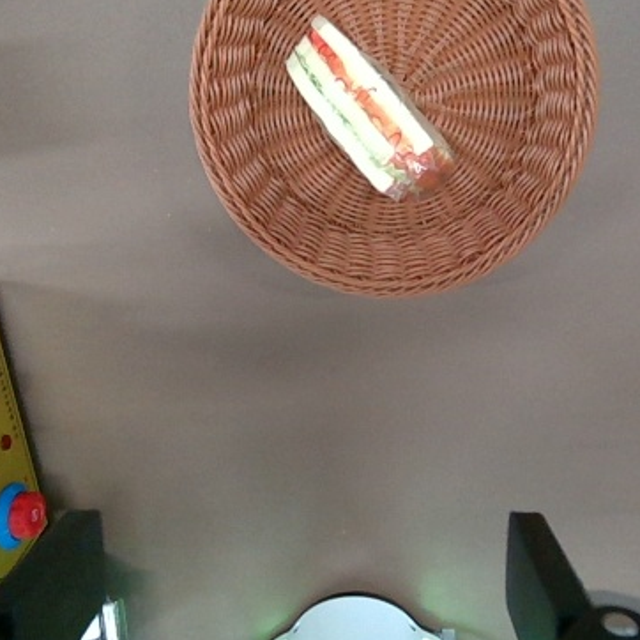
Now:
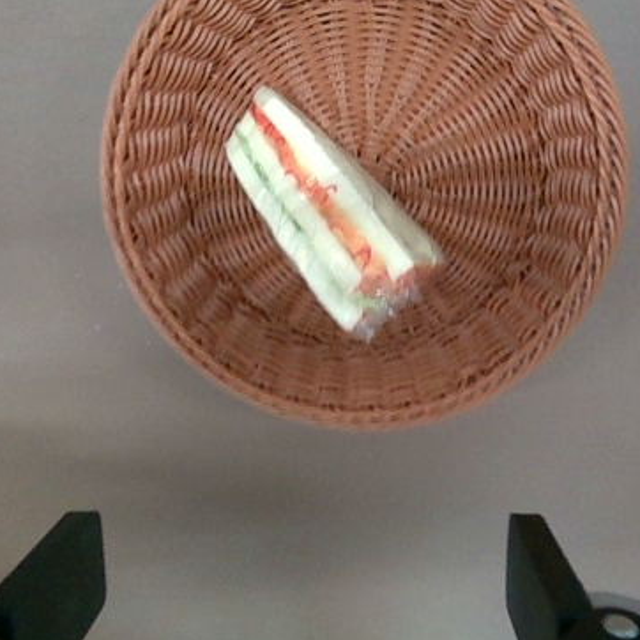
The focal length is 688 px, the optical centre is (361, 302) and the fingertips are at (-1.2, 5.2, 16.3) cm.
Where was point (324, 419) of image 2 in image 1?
[352, 288]
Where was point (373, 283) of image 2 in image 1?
[403, 157]
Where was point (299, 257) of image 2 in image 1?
[345, 142]
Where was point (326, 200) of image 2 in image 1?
[367, 98]
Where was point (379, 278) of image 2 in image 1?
[407, 154]
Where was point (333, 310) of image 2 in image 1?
[371, 178]
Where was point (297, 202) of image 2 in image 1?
[345, 101]
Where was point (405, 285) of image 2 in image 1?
[426, 161]
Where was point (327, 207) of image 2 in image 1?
[368, 104]
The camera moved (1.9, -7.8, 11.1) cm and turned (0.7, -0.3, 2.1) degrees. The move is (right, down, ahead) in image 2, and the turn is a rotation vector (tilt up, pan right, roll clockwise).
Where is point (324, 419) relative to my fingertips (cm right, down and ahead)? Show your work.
In image 1: (352, 288)
Lens distortion: small
Corrected for the turn = (352, 288) rotated by (-0.7, 0.3, -2.1) degrees = (355, 297)
Parallax in y = 297 - 419 = -122 px
Pixels from centre = 297 - 302 = -5 px
Depth = (focal length × move down - pixels from centre × move ahead) / parallax = (688 × (-7.8) - (-5) × 11.1) / (-122) = (-5366.4 - (-55.5)) / (-122) = -5310.9 / (-122) = 43.5 cm
Right of the camera = (x - centre x) × depth / focal length = (324 - 361) × 43.5 / 688 = -2.3 cm
Down from the camera = (y - centre y) × depth / focal length = (419 - 302) × 43.5 / 688 = 7.4 cm
From the fingertips = (right, down, depth) - fingertips = (-2.3, 7.4, 43.5) - (-1.2, 5.2, 16.3) = (-1.1, 2.2, 27.2) cm
Is that point where the fingertips would close? no
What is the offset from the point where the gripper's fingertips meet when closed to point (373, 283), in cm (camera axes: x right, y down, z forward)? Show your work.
In image 1: (403, 157)
Lens distortion: small
Corrected for the turn = (403, 157) rotated by (-0.7, 0.3, -2.1) degrees = (401, 164)
Parallax in y = 164 - 283 = -119 px
Pixels from centre = 164 - 302 = -138 px
Depth = (focal length × move down - pixels from centre × move ahead) / parallax = (688 × (-7.8) - (-138) × 11.1) / (-119) = (-5366.4 - (-1531.8)) / (-119) = -3834.6 / (-119) = 32.2 cm
Right of the camera = (x - centre x) × depth / focal length = (373 - 361) × 32.2 / 688 = 0.6 cm
Down from the camera = (y - centre y) × depth / focal length = (283 - 302) × 32.2 / 688 = -0.9 cm
From the fingertips = (right, down, depth) - fingertips = (0.6, -0.9, 32.2) - (-1.2, 5.2, 16.3) = (1.8, -6.1, 15.9) cm
Is that point where the fingertips would close? no
